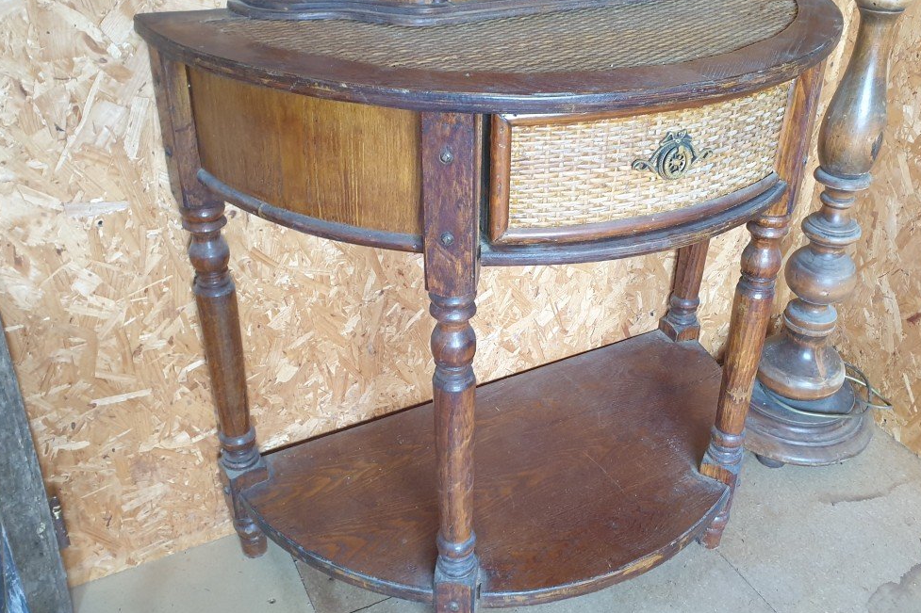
What's the biggest dimension of the half-moon table top at pixel column 531, row 48? Roughly is fine. -> 0.8 m
i need the depth for the turned wooden leg at pixel column 452, row 362
Roughly is fine. -> 1.5 m
Depth estimate for the half-moon table top at pixel column 531, row 48, please. Roughly is fine. -> 1.4 m
